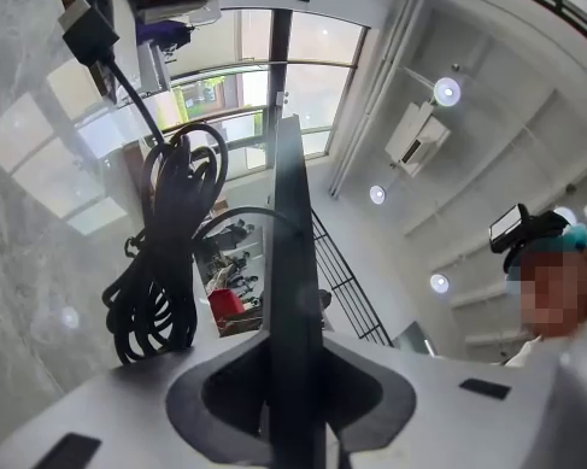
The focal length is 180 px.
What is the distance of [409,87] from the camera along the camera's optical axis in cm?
346.4

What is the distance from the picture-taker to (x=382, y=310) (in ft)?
15.984

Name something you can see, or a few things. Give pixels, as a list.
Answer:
- keyboard [292, 291]

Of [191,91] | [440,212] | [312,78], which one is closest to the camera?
[191,91]

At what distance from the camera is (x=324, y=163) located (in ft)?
17.323

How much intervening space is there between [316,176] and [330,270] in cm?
290.0

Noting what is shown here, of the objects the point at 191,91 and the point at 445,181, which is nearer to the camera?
the point at 191,91

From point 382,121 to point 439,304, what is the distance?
19.404 ft

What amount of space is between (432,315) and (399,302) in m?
1.327

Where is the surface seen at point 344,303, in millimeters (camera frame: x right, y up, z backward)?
(1388, -1862, -4754)

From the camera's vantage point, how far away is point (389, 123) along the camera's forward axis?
4.423m

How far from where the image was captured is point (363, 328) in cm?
455.2

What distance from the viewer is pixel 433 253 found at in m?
4.883

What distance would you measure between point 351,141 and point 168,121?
4.331 meters

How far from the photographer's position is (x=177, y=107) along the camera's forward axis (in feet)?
7.896

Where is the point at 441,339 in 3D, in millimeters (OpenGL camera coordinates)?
(4781, -3286, -4512)

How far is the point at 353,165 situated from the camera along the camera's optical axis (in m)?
5.584

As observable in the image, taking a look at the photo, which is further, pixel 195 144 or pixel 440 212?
pixel 440 212
